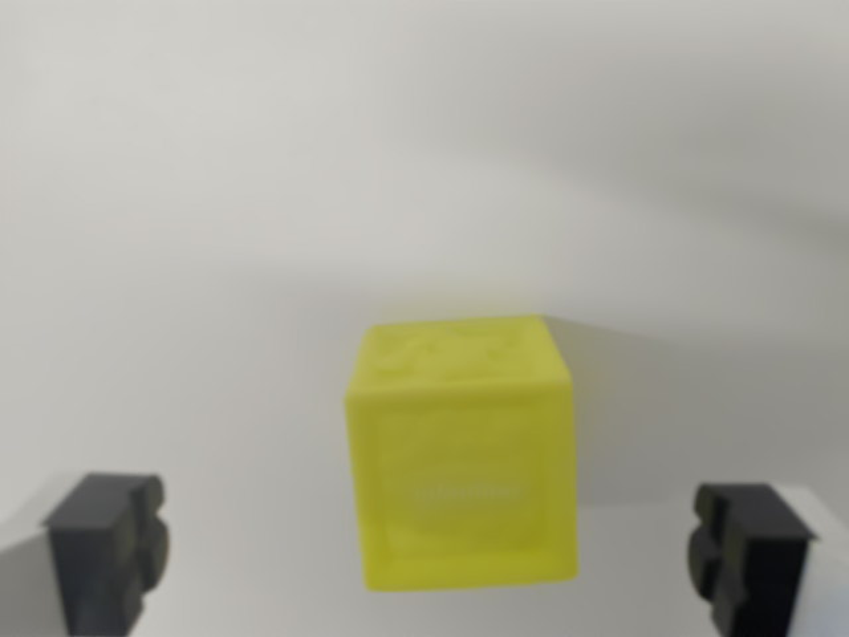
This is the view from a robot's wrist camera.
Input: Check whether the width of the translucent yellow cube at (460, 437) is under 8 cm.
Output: yes
